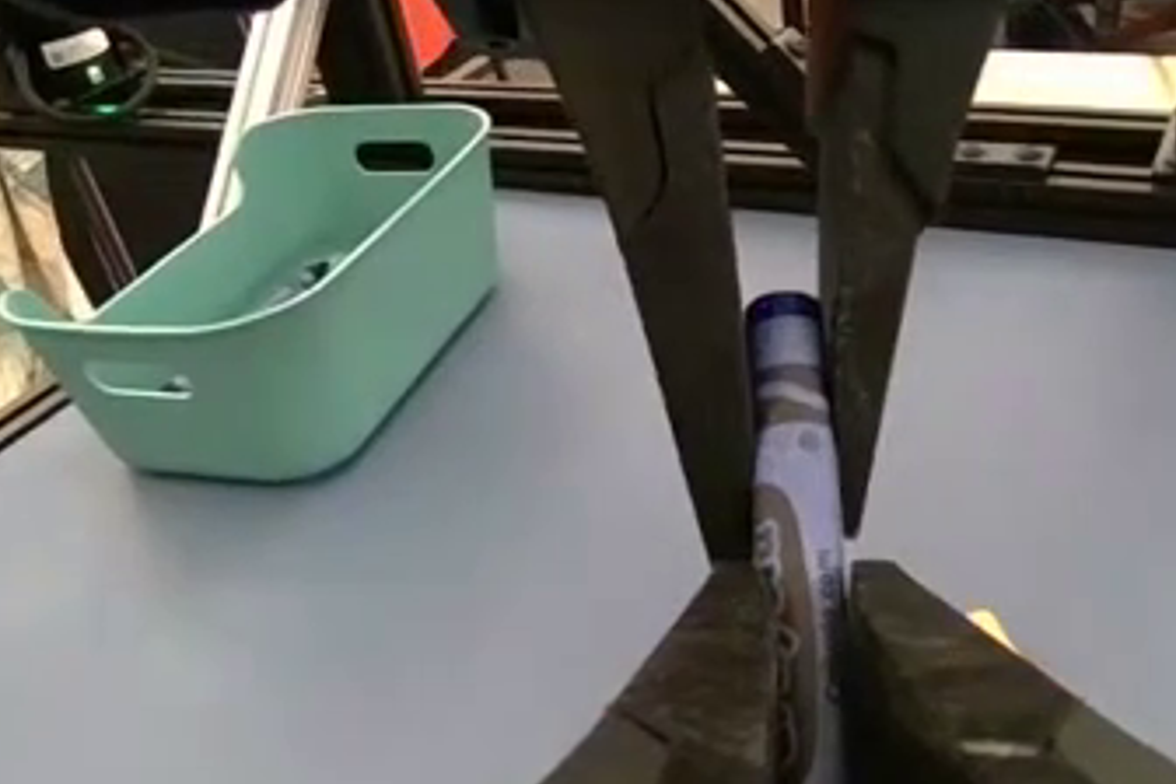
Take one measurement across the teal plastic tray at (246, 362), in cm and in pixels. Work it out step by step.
Physical size: about 14.5 cm
Edge pixels: (99, 430), (488, 167)
Apparent size = sqrt((488 - 99)^2 + (430 - 167)^2) = 470 px
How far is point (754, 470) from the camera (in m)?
0.11
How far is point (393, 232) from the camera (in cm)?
32.7
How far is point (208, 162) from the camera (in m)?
0.58
